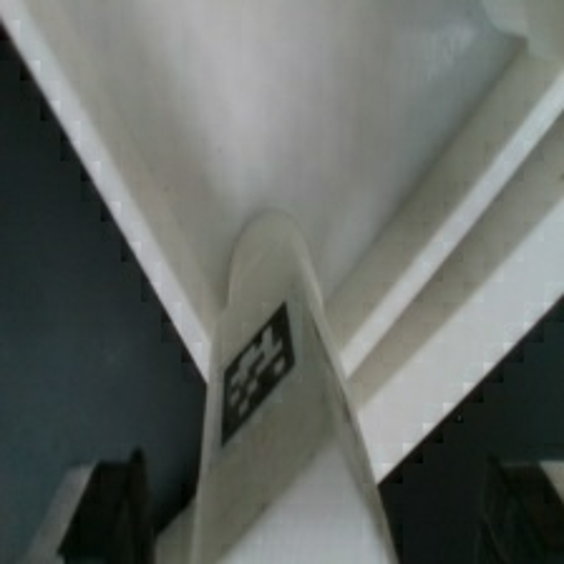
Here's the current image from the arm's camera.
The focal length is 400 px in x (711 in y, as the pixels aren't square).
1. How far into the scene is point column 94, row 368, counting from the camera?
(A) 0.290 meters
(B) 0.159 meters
B
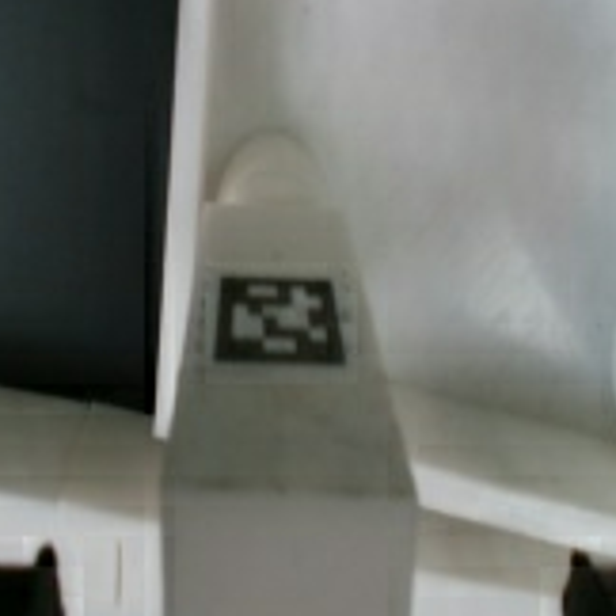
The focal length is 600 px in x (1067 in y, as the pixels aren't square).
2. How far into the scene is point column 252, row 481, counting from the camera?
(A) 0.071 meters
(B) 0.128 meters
A
